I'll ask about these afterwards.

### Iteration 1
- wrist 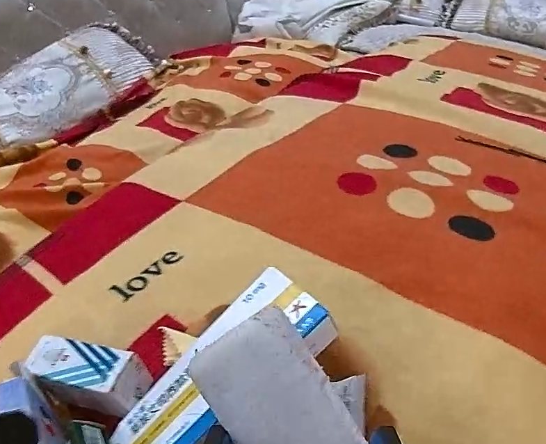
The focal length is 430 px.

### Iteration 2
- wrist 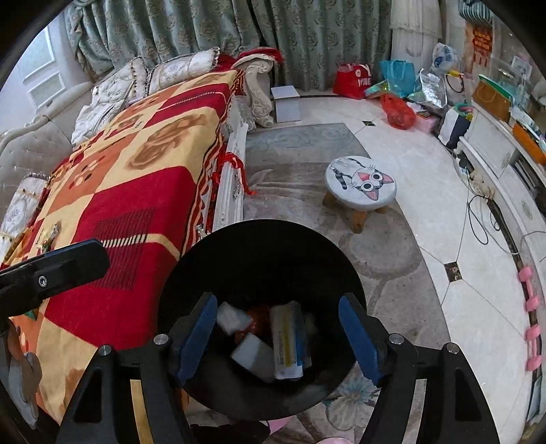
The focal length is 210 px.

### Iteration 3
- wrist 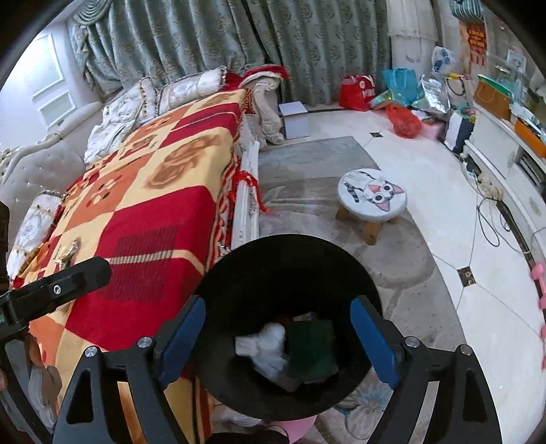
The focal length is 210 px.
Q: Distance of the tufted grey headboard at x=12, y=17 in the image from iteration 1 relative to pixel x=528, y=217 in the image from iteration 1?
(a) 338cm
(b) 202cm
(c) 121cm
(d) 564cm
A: (c) 121cm
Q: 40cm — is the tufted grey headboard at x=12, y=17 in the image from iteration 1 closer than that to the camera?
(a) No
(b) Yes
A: (a) No
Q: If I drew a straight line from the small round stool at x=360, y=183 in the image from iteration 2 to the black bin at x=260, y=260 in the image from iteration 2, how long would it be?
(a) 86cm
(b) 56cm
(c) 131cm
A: (b) 56cm
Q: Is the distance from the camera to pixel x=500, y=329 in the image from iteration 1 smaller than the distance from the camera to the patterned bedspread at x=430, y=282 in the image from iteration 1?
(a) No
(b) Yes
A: (b) Yes
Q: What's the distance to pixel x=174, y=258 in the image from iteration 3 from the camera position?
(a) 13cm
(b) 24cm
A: (b) 24cm
